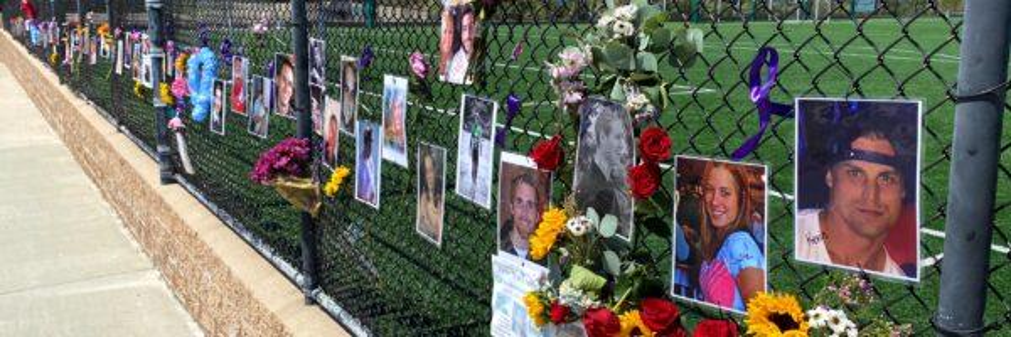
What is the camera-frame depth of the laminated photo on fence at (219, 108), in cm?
477.0
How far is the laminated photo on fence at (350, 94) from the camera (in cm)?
318.0
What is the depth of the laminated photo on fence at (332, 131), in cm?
337.0
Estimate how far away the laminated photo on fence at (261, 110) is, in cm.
407.8
